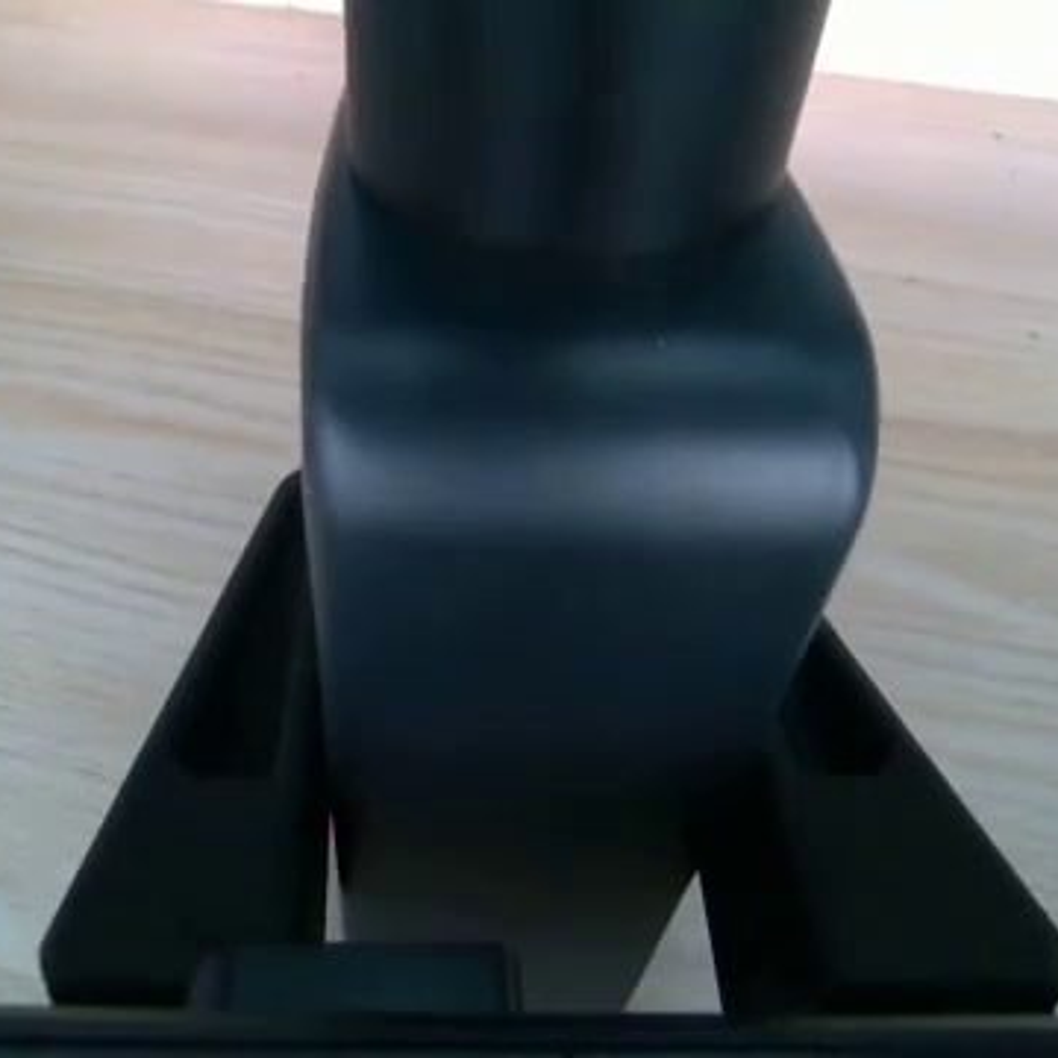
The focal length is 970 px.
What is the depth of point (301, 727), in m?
0.086
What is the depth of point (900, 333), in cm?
24.0
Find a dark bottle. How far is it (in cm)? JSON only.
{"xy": [592, 368], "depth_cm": 5.7}
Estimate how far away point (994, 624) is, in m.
0.179
